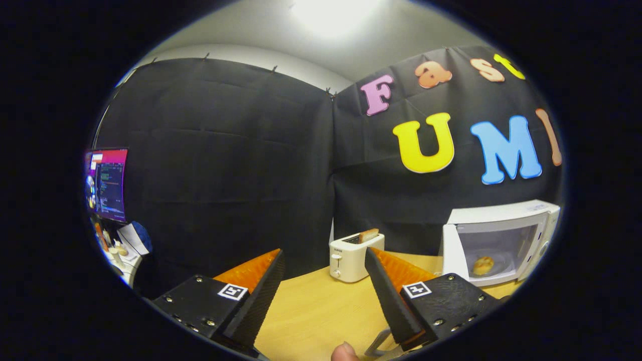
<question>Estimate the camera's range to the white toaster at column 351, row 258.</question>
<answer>Its depth is about 441 millimetres.</answer>
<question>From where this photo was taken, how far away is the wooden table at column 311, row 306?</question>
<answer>The depth is 340 millimetres.</answer>
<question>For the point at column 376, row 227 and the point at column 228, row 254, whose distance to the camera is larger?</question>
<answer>The farther one is the point at column 376, row 227.</answer>
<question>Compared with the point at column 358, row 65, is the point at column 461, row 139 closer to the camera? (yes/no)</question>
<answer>Yes</answer>
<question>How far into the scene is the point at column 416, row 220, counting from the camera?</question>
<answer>I'd say 647 millimetres.</answer>
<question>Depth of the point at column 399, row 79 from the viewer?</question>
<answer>The camera is 722 millimetres from the point at column 399, row 79.</answer>
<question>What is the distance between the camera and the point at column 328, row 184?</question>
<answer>1026 millimetres, roughly.</answer>
